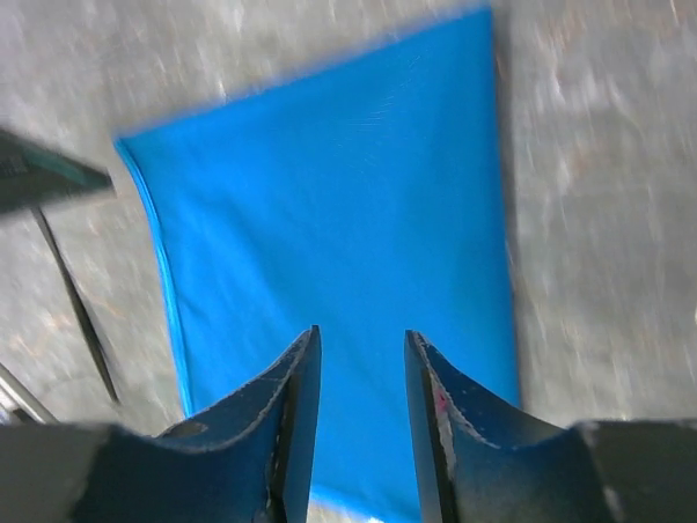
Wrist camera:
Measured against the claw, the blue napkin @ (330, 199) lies left.
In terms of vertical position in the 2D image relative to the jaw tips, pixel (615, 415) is further down.
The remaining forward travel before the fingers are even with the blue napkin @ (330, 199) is 9.9cm.
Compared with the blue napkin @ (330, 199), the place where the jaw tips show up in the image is lower.
